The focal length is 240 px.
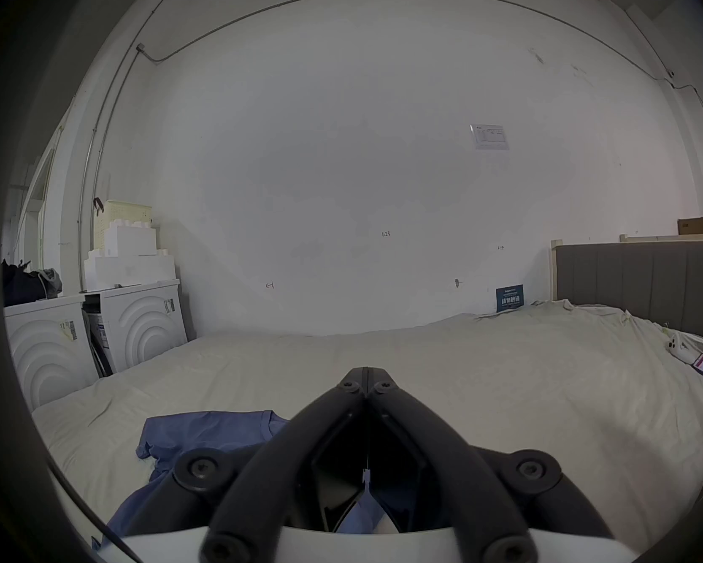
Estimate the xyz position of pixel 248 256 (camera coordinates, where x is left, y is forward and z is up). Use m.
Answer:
(0.574, 1.251, 0.134)

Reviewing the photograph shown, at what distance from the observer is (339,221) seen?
1174mm

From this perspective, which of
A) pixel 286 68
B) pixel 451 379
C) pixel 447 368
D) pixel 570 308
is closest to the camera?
pixel 451 379

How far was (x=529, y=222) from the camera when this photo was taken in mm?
1053

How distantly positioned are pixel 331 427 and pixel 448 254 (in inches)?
46.58

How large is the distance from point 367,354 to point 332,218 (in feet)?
2.257

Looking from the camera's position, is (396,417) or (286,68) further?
(286,68)

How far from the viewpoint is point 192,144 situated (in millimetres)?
1227

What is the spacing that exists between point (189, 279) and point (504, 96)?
7.588 feet

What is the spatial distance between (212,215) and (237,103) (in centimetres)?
76.4

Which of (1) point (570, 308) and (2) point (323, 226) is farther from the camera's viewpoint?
(2) point (323, 226)

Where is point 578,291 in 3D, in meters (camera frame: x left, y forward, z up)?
(-1.056, 0.778, -0.070)

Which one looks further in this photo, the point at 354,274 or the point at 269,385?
the point at 354,274

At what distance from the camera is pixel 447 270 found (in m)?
1.137

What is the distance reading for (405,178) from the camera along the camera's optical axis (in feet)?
3.653

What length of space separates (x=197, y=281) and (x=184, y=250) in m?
0.226

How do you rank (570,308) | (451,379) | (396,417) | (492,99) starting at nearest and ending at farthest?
(396,417)
(451,379)
(570,308)
(492,99)

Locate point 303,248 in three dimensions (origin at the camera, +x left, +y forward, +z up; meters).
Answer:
(0.247, 1.209, 0.167)

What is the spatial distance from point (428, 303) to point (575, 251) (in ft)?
2.627

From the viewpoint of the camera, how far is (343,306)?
121.1 cm

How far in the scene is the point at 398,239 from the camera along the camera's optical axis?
1150 millimetres

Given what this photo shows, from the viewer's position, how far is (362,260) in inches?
46.46

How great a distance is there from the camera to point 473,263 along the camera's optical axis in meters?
1.118
